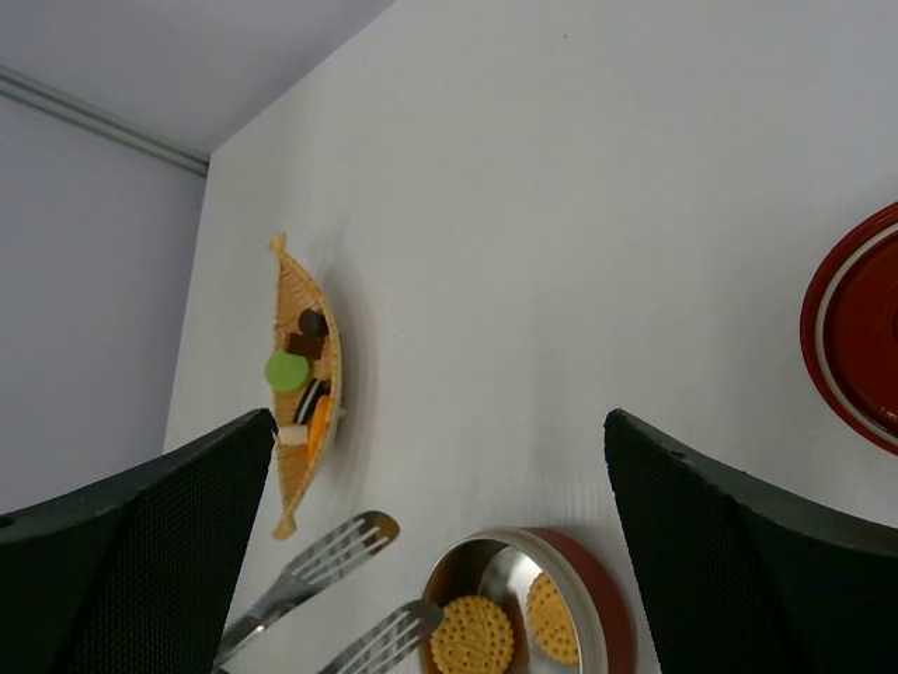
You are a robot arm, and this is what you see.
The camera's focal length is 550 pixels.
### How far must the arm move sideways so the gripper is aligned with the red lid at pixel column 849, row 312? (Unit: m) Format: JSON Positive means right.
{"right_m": 0.181}

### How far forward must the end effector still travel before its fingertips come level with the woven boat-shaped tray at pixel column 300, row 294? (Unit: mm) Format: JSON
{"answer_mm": 306}

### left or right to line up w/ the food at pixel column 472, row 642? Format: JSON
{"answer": "right"}

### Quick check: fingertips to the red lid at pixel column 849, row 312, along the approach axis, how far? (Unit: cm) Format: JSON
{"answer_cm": 8.4}

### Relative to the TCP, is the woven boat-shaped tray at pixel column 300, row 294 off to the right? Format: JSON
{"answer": false}

